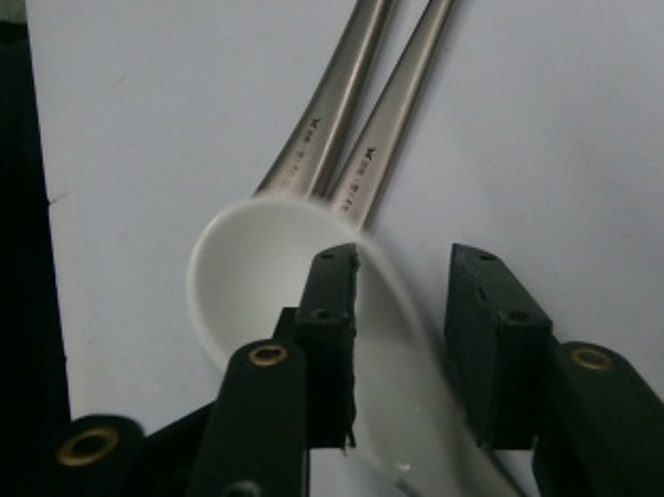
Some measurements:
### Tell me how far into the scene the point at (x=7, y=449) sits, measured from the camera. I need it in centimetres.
Roughly 20 centimetres from the viewpoint.

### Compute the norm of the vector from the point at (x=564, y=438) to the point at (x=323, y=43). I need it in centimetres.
Around 13 centimetres, point to point.

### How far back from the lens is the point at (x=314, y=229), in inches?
Approximately 4 inches.

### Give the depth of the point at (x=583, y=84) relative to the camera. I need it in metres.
Looks like 0.12 metres.

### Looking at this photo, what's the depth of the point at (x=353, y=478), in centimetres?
Depth: 9 centimetres.

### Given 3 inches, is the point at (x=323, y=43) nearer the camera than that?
No

